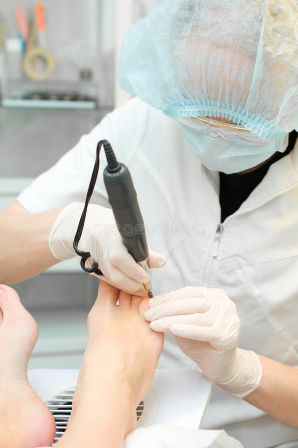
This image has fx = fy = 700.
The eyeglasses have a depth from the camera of 97.3 cm.
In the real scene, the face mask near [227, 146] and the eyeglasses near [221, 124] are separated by 3.8 cm, point to point.
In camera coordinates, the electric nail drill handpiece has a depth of 83.7 cm.
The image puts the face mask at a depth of 99.5 cm.
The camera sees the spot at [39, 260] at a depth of 110.7 cm.
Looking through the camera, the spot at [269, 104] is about 92.9 cm away.
